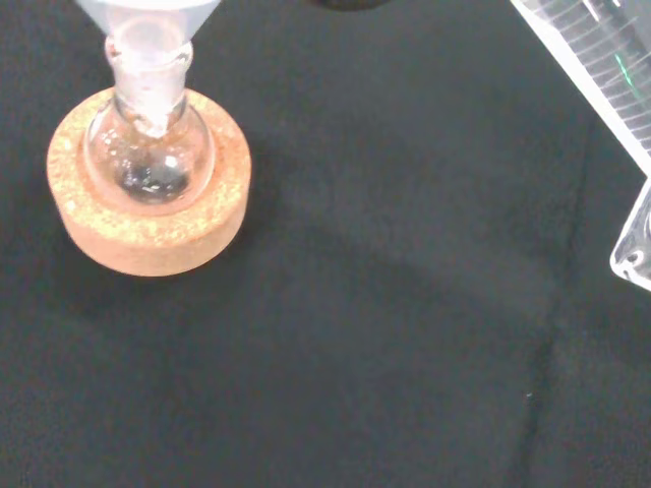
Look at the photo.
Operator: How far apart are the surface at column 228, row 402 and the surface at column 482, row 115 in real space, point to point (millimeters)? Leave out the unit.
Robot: 206
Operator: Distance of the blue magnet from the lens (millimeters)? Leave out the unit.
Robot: blue magnet not found
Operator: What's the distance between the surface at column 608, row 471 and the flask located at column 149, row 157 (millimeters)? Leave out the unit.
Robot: 229
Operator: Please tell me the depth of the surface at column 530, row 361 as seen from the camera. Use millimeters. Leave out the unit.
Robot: 282
